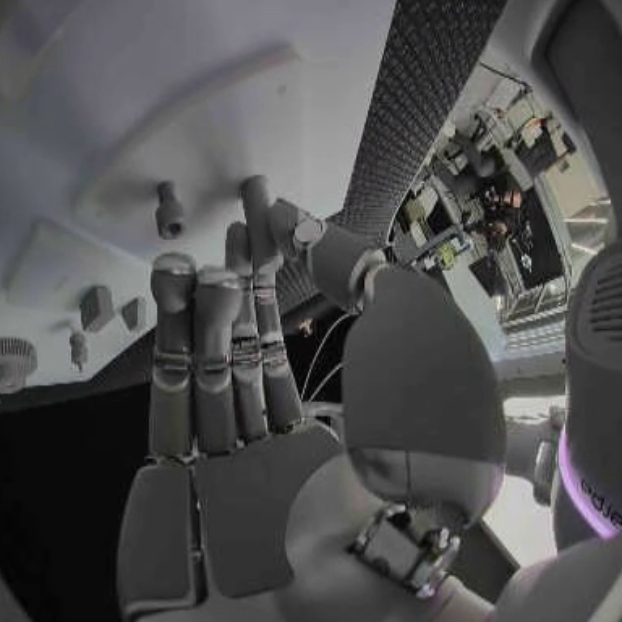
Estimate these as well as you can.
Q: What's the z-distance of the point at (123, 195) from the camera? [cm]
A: 7.0 centimeters
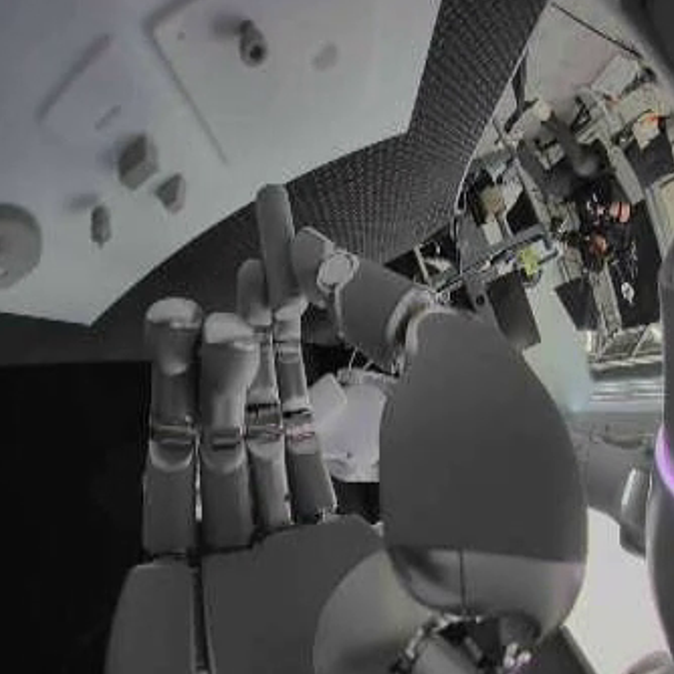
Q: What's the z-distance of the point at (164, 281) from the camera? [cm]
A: 27.2 centimeters
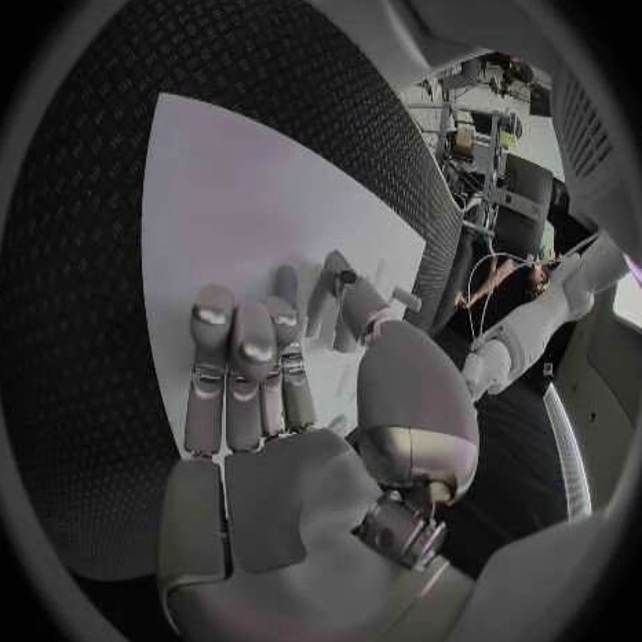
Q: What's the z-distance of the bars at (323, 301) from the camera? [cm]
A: 16.3 centimeters
